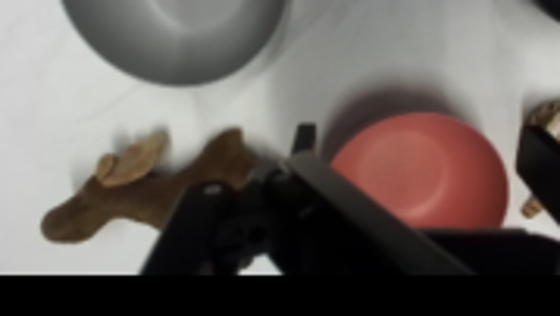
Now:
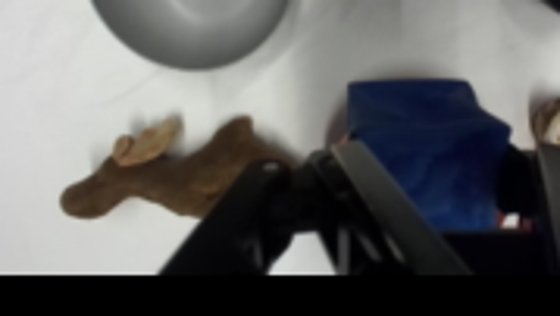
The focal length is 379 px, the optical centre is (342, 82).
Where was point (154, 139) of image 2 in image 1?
[140, 156]
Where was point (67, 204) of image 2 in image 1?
[48, 230]
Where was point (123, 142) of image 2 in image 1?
[107, 161]
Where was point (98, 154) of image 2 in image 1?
[80, 175]
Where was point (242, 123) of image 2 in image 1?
[232, 136]
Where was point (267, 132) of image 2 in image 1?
[258, 145]
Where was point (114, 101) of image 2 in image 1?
[94, 116]
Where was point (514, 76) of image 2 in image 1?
[508, 81]
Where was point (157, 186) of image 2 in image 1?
[145, 205]
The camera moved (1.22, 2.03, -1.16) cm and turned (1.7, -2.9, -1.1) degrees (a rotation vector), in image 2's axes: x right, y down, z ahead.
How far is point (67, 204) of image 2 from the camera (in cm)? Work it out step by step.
Match in image 1: (48, 230)
Lens distortion: small
With the camera's turn undone = (48, 230) rotated by (-1.7, 2.9, 1.1) degrees = (72, 232)
Parallax in y = 232 − 204 = 28 px
Pixels from centre = 232 − 82 = 150 px
Depth = (focal length × move down − pixels from centre × move ahead) ÷ parallax = (379 × 2.03 − 150 × (-1.16)) ÷ 28 = (769.37 − (-174)) ÷ 28 = 943.37 ÷ 28 = 33.7 cm
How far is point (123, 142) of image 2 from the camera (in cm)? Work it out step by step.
Match in image 1: (107, 161)
Lens distortion: small
With the camera's turn undone = (107, 161) rotated by (-1.7, 2.9, 1.1) degrees = (130, 166)
Parallax in y = 166 − 142 = 24 px
Pixels from centre = 166 − 82 = 84 px
Depth = (focal length × move down − pixels from centre × move ahead) ÷ parallax = (379 × 2.03 − 84 × (-1.16)) ÷ 24 = (769.37 − (-97.44)) ÷ 24 = 866.81 ÷ 24 = 36.1 cm
